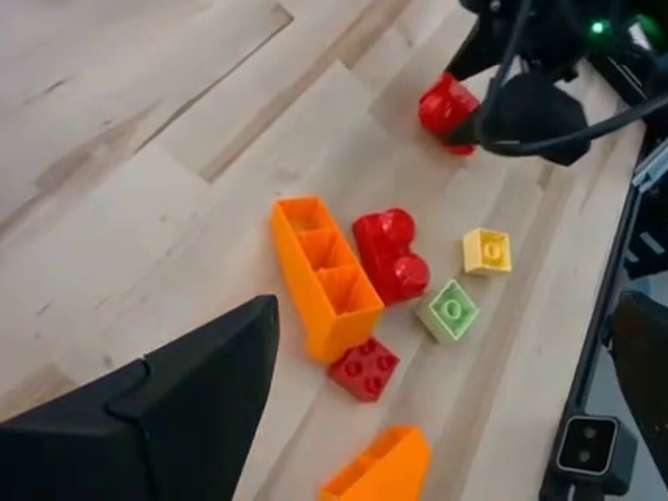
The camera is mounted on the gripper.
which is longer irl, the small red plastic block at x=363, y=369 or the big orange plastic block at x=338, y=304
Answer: the big orange plastic block
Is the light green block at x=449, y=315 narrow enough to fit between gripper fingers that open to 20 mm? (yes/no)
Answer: no
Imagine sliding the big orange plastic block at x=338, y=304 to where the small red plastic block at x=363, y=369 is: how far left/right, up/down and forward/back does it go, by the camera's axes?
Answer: 13 mm right, 43 mm down, 18 mm forward
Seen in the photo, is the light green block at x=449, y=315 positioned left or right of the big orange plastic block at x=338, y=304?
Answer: right
